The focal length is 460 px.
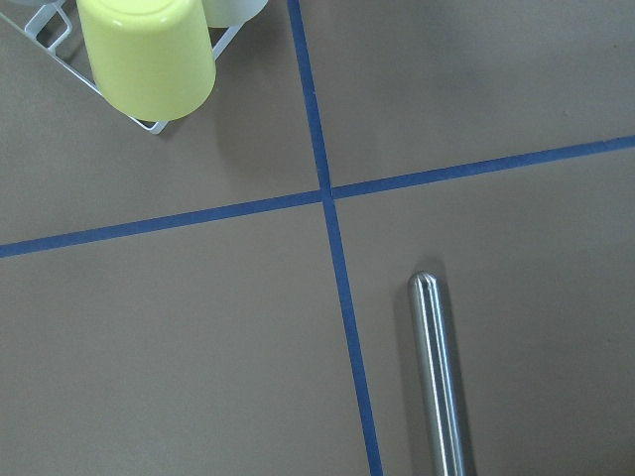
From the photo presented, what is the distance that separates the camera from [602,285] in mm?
376

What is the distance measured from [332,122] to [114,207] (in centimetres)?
18.9

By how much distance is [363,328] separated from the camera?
0.37 m

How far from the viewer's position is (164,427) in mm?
368

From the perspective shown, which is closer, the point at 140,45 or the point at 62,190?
the point at 140,45

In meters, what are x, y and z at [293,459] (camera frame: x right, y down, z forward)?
(-0.020, 0.175, 0.369)

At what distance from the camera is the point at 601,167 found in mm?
378

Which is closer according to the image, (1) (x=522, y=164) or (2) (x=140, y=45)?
(2) (x=140, y=45)

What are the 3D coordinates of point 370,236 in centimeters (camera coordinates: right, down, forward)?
(4.3, -0.3, 37.4)

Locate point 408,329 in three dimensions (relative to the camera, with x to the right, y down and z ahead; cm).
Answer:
(7.3, 7.2, 37.3)

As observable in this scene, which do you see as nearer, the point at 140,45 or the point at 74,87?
the point at 140,45

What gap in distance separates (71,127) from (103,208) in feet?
0.23

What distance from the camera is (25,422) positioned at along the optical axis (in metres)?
0.37

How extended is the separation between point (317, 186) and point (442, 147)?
106mm

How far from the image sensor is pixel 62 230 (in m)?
0.37

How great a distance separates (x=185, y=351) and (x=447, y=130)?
27.8 centimetres

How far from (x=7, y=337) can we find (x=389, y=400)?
310mm

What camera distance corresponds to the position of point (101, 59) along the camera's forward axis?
24.4 cm

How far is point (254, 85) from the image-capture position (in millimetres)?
375

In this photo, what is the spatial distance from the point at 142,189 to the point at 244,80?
0.12 m

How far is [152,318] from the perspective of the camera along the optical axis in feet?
1.21
